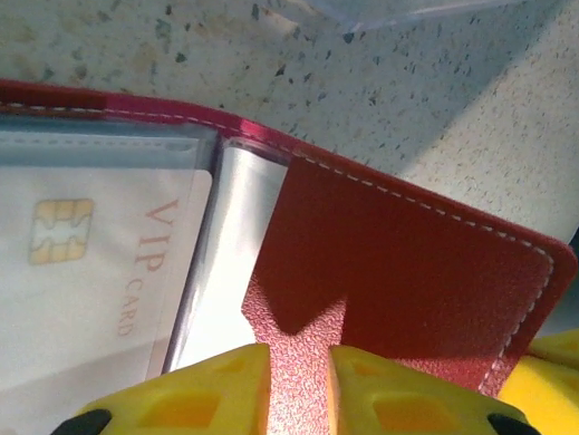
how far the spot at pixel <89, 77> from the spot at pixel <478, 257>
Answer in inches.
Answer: 3.0 inches.
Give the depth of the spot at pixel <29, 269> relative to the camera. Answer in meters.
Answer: 0.069 meters.
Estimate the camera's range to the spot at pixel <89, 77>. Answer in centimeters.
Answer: 7.3 centimeters.
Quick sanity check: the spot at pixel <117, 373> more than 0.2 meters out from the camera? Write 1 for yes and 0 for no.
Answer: 0
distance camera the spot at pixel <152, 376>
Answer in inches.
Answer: 4.0 inches.
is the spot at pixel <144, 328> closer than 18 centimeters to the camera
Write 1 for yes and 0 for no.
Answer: 1
